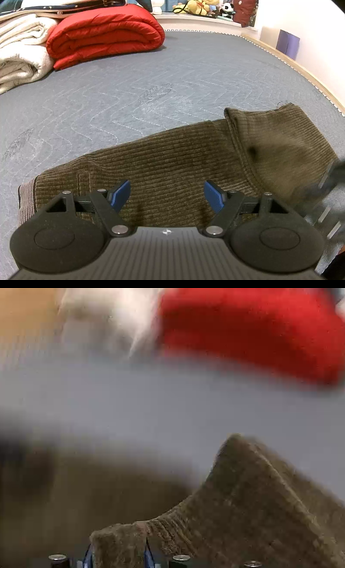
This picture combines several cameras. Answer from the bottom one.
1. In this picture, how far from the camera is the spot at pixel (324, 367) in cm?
71.4 centimeters
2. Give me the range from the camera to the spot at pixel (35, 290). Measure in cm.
120.1 centimeters
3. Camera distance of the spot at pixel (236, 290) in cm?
75.4 centimeters
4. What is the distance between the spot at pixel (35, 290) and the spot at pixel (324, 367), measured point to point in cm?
113.7 centimeters
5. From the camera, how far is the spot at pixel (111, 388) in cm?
68.7 centimeters
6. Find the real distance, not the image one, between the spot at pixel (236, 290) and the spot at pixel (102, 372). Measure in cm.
40.0 centimeters
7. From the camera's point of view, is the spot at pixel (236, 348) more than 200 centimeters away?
No
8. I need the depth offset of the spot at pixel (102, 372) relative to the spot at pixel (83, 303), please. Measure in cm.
-35.2 centimeters
